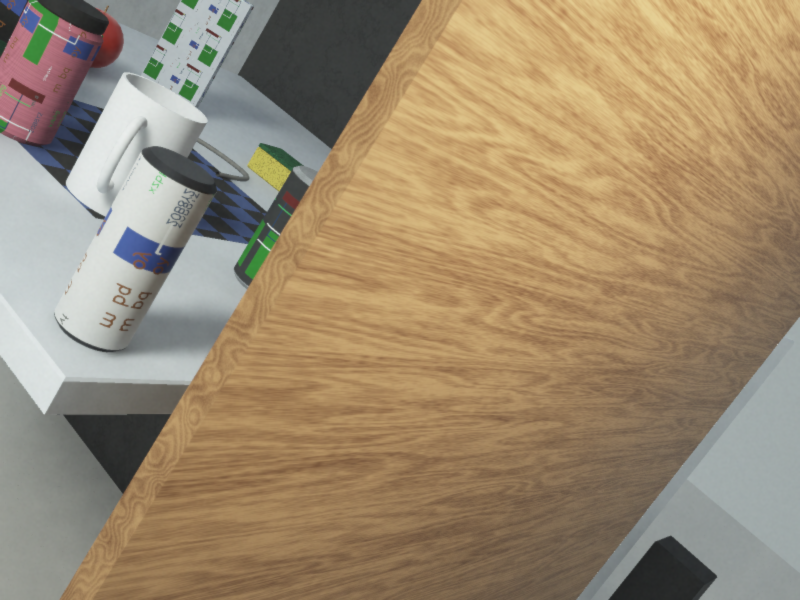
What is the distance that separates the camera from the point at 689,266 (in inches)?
34.96

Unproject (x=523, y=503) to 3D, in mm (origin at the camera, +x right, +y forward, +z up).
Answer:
(130, 985, -214)

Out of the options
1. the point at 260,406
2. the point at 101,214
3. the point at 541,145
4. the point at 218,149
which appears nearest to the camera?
the point at 260,406

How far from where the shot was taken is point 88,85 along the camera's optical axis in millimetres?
1208

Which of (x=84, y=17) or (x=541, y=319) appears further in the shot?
(x=84, y=17)

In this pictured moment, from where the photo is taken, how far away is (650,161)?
0.680 meters

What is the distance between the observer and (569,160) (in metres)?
0.594

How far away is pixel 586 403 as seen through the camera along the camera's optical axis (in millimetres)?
926

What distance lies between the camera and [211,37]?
4.476ft

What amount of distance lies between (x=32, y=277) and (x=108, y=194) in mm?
191

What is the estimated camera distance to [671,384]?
110.9cm

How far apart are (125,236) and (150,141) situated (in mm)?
255

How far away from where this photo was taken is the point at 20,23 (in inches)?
33.42

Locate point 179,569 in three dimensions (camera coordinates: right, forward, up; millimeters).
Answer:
(-134, 567, -163)

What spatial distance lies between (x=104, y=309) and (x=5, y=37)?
0.698 m

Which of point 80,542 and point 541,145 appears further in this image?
point 80,542

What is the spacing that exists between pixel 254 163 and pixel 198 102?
17.1cm
